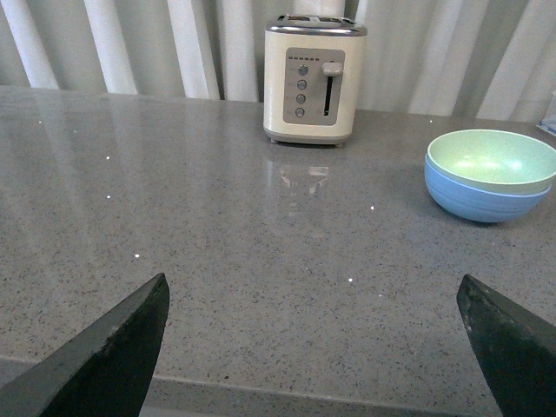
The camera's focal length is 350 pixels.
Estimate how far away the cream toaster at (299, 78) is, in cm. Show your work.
True span ≈ 14.8 cm
Opposite edges: (264, 77), (359, 82)
Apparent span = √((359 - 264)² + (82 - 77)²) = 95 px
Distance = focal length × true span / apparent span = 350 × 14.8 / 95 = 54.5 cm
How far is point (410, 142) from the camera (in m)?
0.643
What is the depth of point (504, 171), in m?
0.445
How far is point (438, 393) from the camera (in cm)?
23.1
